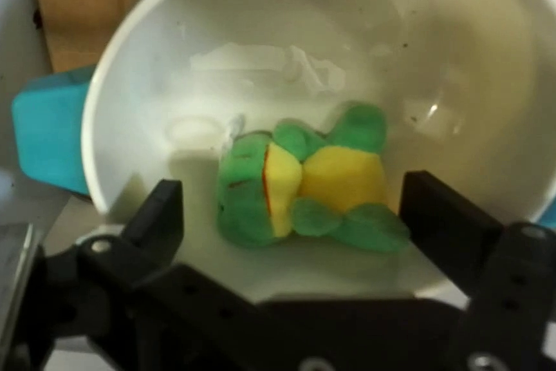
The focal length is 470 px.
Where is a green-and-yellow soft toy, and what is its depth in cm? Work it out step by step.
Location: (315, 181)
Endpoints: (219, 211), (384, 176)
Apparent span = √((384 - 219)² + (211 - 176)²) = 169 px
Physical span ≈ 5.7 cm
Distance = focal length × physical span / apparent span = 470 × 5.7 / 169 = 15.9 cm
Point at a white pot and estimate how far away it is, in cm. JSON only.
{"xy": [379, 3], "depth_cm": 14.9}
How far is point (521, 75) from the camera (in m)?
0.129
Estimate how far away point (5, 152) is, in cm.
15.5
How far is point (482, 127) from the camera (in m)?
0.146
